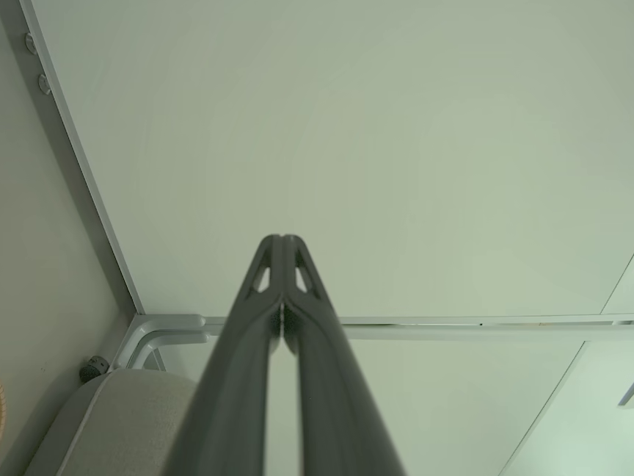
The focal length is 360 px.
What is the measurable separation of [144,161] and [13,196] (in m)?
0.25

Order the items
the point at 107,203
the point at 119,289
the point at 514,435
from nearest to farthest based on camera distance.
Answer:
the point at 107,203, the point at 119,289, the point at 514,435

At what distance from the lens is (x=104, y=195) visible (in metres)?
0.72

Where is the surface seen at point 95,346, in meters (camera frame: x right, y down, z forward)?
(-0.534, 0.263, 0.792)

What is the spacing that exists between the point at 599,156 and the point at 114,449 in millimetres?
1018

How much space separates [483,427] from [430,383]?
296 mm

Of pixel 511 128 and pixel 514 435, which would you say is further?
pixel 514 435

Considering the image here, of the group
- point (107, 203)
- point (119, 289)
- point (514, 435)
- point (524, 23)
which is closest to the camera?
point (524, 23)

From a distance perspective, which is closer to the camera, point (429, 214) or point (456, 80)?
point (456, 80)

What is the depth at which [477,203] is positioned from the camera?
2.406 ft

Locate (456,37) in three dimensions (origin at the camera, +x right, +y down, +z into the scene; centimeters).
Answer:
(21.7, -31.3, 58.7)

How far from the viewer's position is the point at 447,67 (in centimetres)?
61.0

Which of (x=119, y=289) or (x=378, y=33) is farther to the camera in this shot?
(x=119, y=289)

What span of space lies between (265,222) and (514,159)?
487 mm

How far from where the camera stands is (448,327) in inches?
35.58

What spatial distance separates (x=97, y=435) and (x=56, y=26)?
2.440 ft

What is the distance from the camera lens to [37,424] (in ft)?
1.92

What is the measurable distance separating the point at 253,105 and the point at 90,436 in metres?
0.69

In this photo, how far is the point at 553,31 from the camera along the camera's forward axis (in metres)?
0.58

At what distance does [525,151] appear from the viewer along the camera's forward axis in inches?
26.80

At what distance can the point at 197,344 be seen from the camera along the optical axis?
956 mm

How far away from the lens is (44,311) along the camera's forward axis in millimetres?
636

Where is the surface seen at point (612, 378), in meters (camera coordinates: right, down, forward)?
(0.785, 0.374, 0.989)
